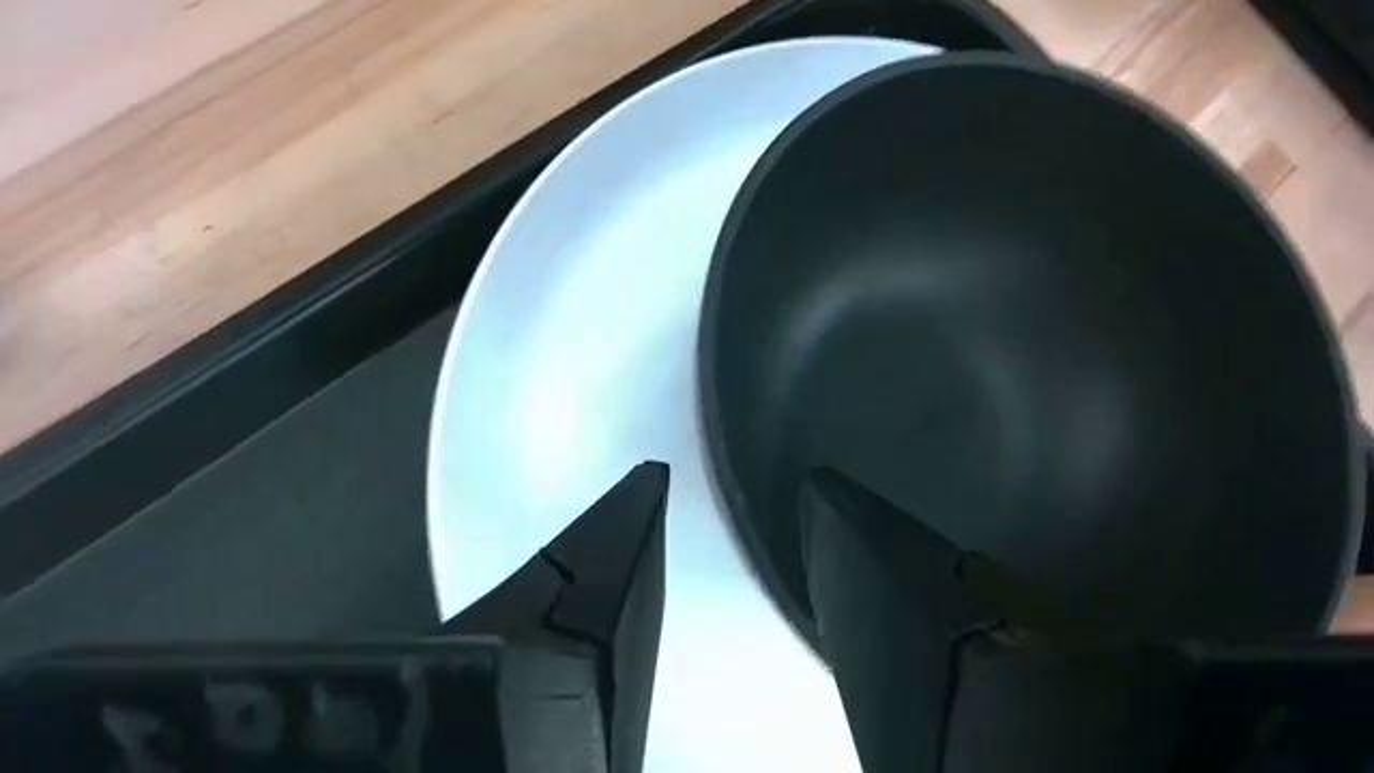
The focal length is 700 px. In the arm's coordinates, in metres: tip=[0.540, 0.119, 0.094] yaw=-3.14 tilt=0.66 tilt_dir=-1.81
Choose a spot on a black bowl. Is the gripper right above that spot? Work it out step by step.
Black bowl: pixel (1031, 323)
Where the gripper would land: (722, 516)
Gap right in the image ≈ 0.096 m
Gap up in the image ≈ 0.057 m
Image right, in the arm's axes = (cos(yaw), sin(yaw)) = (cos(-3.14), sin(-3.14)) = (-1.000, -0.002)
Image up, in the arm's axes = (-sin(yaw), cos(yaw)) = (0.002, -1.000)
Move = gap right * image right + gap up * image up = 0.096 * (-1.000, -0.002) + 0.057 * (0.002, -1.000) = (-0.096, -0.057) m
Target = tip + move = (0.540, 0.119) + (-0.096, -0.057) = (0.444, 0.062) m
Length of the move = sqrt((-0.096)^2 + (-0.057)^2) = 0.112 m
Lined up (within 0.02 m)? 0.112 >= 0.02, so no
